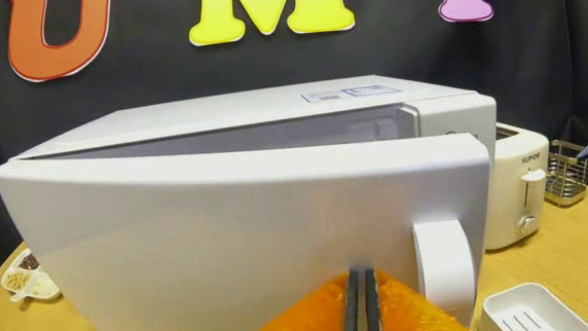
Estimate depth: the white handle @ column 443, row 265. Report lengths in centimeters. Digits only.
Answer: 11.5
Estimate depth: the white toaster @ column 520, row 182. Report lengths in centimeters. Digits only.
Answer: 30.6
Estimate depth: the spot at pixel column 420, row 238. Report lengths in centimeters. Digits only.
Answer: 12.6
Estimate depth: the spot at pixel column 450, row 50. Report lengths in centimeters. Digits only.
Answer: 65.6
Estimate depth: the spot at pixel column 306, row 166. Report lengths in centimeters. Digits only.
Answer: 13.0
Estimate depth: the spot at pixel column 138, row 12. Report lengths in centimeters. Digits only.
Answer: 54.4
